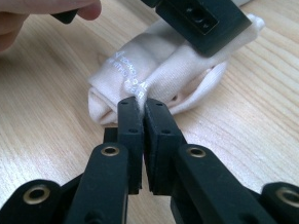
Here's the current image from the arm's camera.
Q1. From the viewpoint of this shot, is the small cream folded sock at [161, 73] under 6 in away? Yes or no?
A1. yes

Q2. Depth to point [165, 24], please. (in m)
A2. ~0.118 m

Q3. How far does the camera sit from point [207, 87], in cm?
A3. ~11.5 cm

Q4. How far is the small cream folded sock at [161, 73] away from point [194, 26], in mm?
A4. ~25 mm

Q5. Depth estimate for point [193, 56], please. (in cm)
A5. ~11.2 cm

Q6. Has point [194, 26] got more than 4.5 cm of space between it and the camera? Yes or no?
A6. yes

